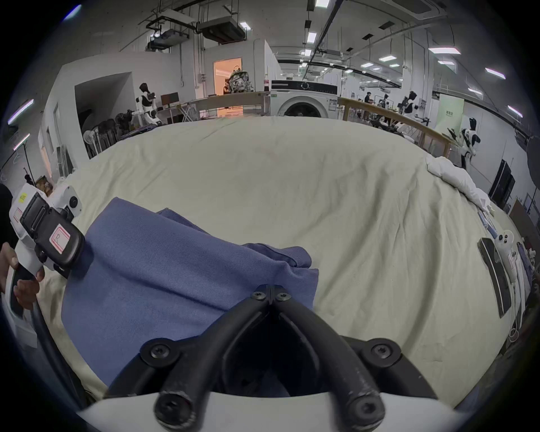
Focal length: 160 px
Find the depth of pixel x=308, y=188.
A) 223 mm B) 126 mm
A
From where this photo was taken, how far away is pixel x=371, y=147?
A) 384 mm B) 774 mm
A
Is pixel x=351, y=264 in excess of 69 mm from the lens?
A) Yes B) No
A
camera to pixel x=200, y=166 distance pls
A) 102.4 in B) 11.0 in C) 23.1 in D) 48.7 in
B
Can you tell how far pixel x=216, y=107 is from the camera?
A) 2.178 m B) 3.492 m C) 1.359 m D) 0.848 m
C
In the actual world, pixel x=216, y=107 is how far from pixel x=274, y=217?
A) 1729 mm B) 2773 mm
A
